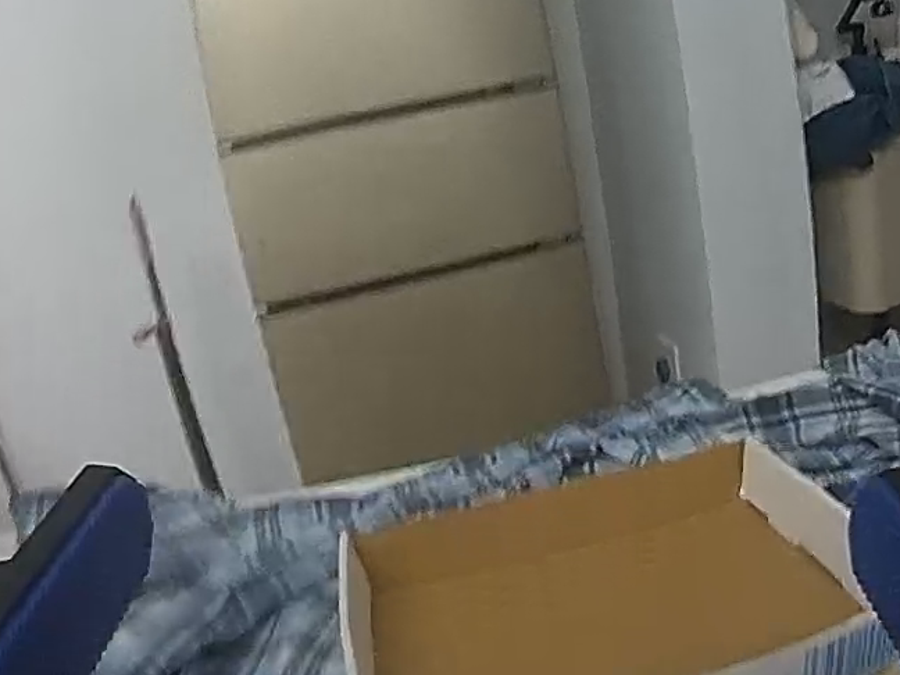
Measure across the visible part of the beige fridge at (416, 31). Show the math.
Physical size: about 50.9 cm
Edge pixels: (205, 72), (541, 8)
Size in pixels = sqrt((541 - 205)^2 + (72 - 8)^2) = 342 px
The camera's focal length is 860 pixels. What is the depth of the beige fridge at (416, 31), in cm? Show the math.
Depth = focal length * physical size / size in pixels = 860 * 50.9 / 342 = 128.0 cm
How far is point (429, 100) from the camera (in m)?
1.251
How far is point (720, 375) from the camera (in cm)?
154.7
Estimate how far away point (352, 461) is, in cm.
129.1
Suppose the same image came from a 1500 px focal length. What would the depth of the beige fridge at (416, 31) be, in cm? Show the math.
Depth = focal length * physical size / size in pixels = 1500 * 50.9 / 342 = 223.2 cm
